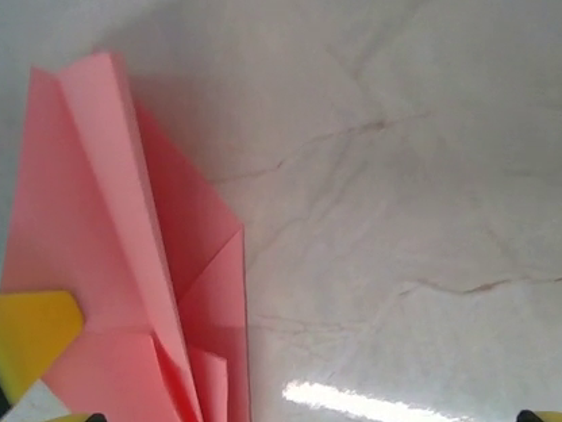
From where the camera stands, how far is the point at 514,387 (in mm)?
138

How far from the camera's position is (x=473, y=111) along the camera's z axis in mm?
139

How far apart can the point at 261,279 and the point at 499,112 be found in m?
0.091

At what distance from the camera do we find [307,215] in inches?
6.65

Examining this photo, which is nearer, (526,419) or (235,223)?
(526,419)

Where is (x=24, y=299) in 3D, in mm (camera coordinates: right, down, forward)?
(-83, 29, 173)

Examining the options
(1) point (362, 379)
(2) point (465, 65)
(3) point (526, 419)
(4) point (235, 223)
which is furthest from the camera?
(4) point (235, 223)

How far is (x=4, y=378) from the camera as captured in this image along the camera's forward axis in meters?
0.159

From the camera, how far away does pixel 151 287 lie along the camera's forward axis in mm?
182

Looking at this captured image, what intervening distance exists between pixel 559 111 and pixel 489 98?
0.057ft

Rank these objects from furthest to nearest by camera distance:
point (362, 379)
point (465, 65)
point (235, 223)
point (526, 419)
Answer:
point (235, 223), point (362, 379), point (465, 65), point (526, 419)

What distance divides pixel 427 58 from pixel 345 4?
0.031 meters

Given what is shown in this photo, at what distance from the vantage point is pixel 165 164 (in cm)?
19.9

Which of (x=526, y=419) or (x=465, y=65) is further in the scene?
(x=465, y=65)

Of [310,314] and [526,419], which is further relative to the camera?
[310,314]

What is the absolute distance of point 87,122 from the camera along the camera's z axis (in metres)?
0.184

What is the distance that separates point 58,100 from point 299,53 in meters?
0.087

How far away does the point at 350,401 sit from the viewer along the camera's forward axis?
166 mm

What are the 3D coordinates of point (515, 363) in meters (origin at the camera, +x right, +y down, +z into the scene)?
(0.063, 0.041, 0.138)

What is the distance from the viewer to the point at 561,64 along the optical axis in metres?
0.127

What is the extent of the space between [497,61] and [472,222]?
4.2 centimetres

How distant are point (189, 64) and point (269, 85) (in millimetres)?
35

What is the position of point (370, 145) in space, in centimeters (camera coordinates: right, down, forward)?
(2.6, -1.9, 15.6)
